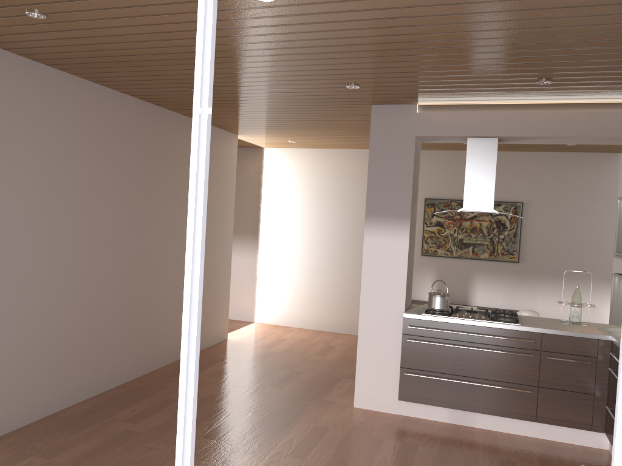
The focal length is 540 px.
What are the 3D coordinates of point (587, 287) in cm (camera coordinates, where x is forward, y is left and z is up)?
(687, -352, -69)

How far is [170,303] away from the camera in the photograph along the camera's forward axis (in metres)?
5.79

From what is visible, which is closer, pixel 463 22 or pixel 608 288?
pixel 463 22

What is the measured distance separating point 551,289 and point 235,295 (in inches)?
179

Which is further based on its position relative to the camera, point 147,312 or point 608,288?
point 608,288

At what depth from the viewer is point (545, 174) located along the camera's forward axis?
7.01m

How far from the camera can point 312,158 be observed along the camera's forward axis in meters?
8.02

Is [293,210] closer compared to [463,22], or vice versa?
[463,22]

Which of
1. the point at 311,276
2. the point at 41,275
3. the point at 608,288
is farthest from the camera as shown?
the point at 311,276

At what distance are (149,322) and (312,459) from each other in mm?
2465

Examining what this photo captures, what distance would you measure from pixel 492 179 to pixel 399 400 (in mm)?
2031

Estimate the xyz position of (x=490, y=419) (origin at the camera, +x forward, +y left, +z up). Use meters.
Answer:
(4.46, -1.49, -1.55)

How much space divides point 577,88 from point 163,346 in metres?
4.53

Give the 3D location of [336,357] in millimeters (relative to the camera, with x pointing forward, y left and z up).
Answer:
(6511, -312, -1509)

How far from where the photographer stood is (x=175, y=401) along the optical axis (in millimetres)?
4707

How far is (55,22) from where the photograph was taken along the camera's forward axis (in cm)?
305

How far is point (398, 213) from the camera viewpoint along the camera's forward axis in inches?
184

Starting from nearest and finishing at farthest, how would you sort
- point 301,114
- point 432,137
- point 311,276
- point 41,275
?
point 41,275 → point 432,137 → point 301,114 → point 311,276

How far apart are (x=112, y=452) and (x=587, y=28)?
3.85 meters

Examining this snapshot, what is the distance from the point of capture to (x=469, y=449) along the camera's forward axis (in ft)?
13.3

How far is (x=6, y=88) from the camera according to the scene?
3.70m

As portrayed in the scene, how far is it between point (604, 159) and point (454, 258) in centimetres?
223

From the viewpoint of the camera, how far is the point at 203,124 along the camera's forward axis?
1456mm
